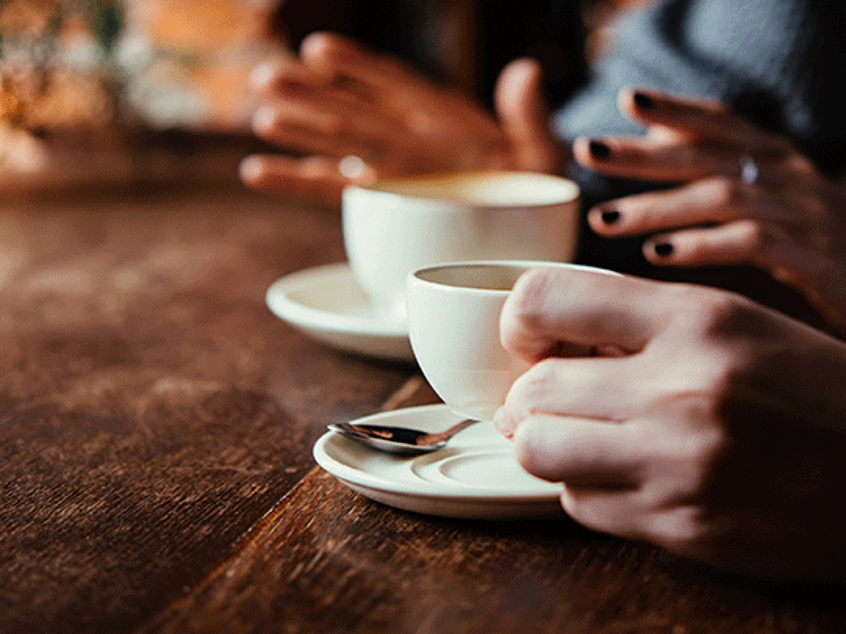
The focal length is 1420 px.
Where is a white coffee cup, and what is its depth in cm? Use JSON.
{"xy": [455, 226], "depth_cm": 61.8}
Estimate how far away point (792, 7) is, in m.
0.91
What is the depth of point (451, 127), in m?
0.92
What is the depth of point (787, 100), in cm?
90.4
